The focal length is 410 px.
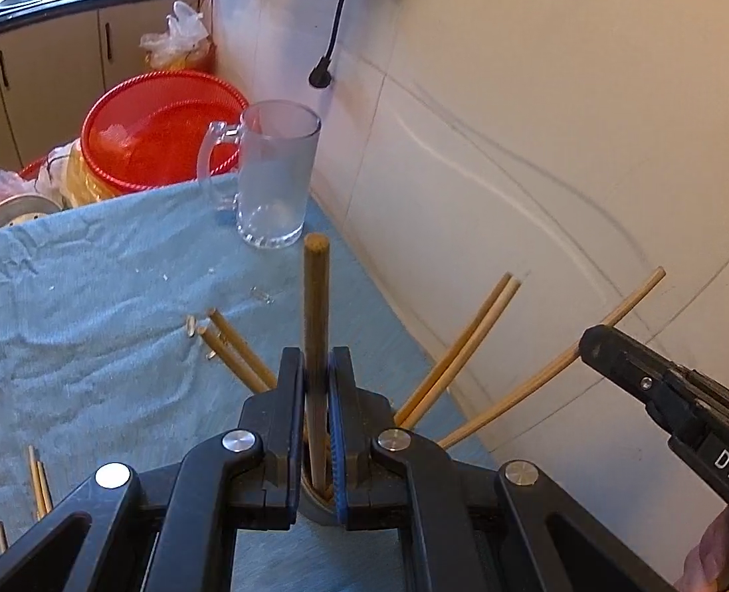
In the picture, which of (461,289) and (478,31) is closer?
(478,31)

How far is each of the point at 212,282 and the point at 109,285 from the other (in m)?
0.114

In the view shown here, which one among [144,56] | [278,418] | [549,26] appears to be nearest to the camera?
[278,418]

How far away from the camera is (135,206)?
1.435 ft

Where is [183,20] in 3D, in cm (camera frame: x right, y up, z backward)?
(-46.8, 72.9, -82.6)

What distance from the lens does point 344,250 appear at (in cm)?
48.7

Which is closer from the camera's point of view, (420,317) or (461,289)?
(461,289)

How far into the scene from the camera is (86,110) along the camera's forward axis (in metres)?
1.035

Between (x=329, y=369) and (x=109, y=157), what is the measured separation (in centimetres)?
79.1

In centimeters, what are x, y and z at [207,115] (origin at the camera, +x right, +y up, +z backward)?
(-33.5, 38.6, -77.1)

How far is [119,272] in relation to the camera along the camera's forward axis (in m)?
0.382

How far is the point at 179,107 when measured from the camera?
2.488ft

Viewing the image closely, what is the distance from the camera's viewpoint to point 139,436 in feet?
0.967

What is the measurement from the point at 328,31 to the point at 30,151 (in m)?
1.195

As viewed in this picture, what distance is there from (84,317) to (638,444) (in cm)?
58.9

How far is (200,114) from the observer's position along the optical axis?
77.0cm

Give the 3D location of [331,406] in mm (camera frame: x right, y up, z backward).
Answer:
(-8, -27, -96)

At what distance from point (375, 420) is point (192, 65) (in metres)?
1.205

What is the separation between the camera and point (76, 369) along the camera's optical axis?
1.007 ft

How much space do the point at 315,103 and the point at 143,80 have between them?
38.7cm

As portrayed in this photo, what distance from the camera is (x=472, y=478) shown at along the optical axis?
78 millimetres

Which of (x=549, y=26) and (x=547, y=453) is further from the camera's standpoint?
(x=547, y=453)

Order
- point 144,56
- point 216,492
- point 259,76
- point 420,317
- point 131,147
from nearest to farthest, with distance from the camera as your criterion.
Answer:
point 216,492 < point 420,317 < point 131,147 < point 259,76 < point 144,56
